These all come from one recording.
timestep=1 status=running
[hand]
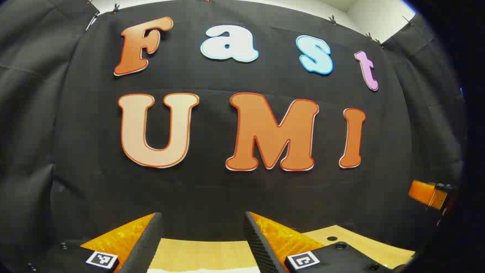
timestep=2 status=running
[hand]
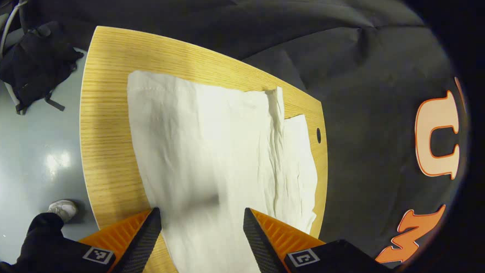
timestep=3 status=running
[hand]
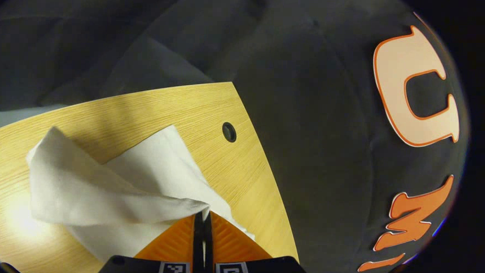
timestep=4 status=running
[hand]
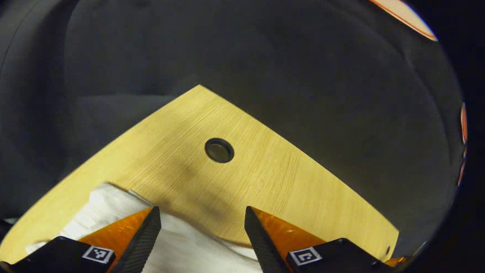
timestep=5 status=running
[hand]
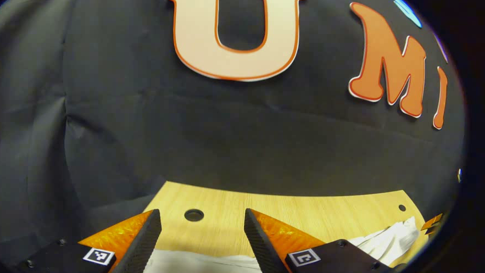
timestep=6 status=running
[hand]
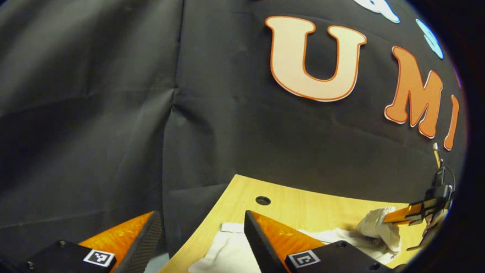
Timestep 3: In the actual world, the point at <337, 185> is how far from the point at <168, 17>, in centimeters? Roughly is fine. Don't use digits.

seventy-seven centimetres

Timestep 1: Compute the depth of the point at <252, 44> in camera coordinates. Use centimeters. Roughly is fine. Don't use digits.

seventy-eight centimetres

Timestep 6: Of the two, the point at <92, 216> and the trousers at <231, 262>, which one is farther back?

the point at <92, 216>

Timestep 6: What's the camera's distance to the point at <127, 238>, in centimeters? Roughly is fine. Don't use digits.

eight centimetres

